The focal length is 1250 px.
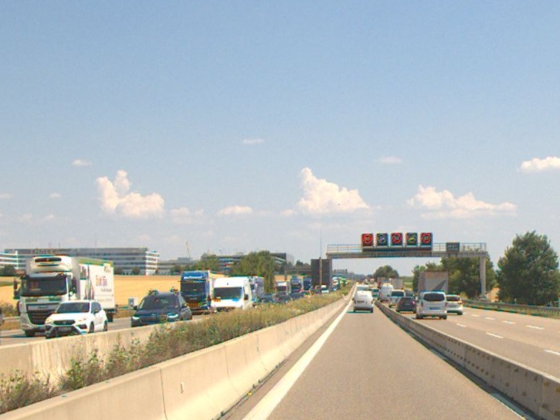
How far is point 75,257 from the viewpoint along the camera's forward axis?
6286 cm

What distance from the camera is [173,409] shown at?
42.1 ft

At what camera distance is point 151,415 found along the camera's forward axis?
37.6ft

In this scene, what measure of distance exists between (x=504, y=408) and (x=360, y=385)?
481 centimetres

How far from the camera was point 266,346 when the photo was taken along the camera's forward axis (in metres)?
26.0

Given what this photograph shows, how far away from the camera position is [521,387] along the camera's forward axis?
18388 millimetres

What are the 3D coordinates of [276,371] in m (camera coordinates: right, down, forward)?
(-0.07, 3.11, 25.09)

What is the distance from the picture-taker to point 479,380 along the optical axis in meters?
23.0

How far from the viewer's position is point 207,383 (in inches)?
619

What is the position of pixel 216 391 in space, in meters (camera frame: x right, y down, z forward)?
(-0.82, 2.24, 16.19)

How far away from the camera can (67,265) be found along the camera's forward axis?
204 ft

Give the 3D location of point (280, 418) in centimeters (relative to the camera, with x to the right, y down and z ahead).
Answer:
(1, 249, 1552)

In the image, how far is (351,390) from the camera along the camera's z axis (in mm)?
20468
